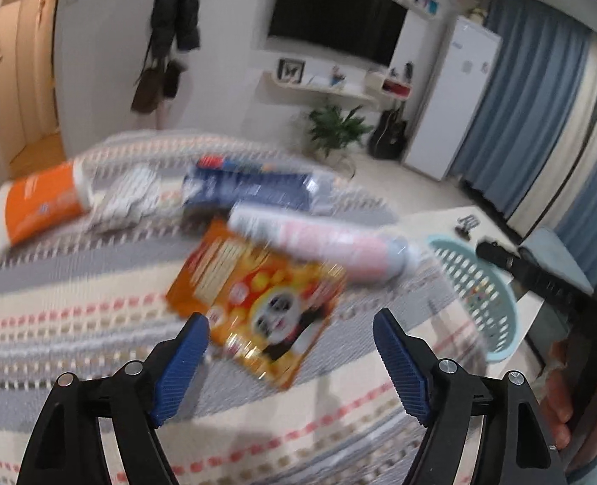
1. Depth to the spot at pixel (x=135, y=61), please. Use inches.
approximately 40.7 inches
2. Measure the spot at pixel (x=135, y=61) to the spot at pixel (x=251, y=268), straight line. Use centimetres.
approximately 167.5 centimetres
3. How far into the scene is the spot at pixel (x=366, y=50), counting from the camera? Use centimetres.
approximately 158.2 centimetres
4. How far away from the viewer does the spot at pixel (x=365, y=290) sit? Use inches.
approximately 9.2 inches
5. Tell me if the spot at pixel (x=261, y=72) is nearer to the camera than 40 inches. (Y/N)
N
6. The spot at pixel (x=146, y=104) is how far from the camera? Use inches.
approximately 40.6 inches
